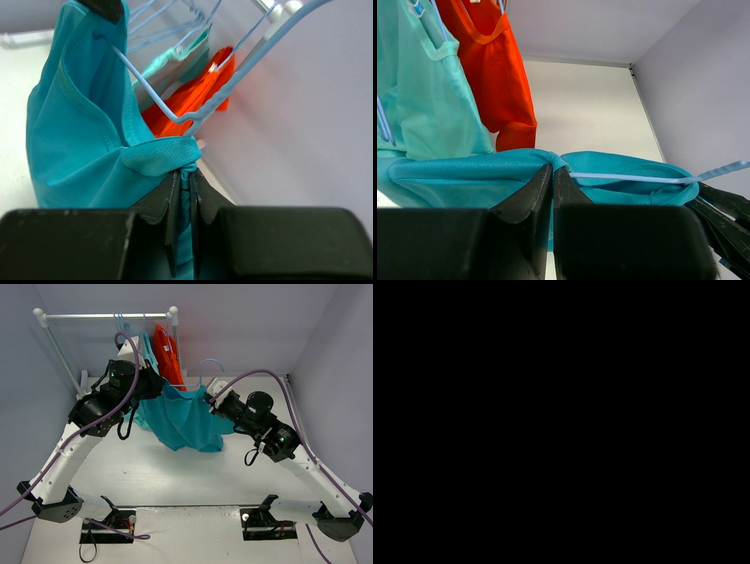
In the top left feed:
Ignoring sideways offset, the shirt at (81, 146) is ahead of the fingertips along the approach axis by 0.04 m.
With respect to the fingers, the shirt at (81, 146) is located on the left.
